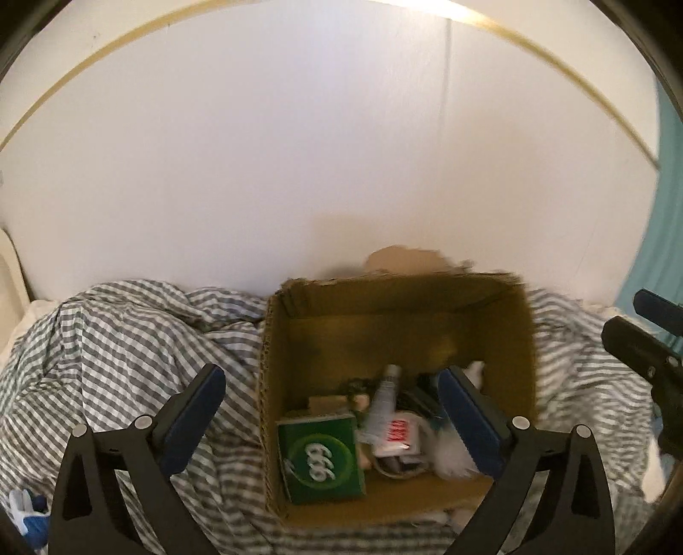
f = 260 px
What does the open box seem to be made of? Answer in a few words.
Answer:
Brown cardboard.
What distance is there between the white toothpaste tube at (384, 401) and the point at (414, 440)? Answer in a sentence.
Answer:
The real-world distance between the white toothpaste tube at (384, 401) and the point at (414, 440) is approximately 5cm.
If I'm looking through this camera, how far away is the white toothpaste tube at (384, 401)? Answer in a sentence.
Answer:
From the lens, the white toothpaste tube at (384, 401) is about 25cm away.
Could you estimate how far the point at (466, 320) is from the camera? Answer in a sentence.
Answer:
The depth of the point at (466, 320) is 33cm.
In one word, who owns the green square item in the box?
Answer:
Unknown
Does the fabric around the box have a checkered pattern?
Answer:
Yes, the fabric around the box is checkered.
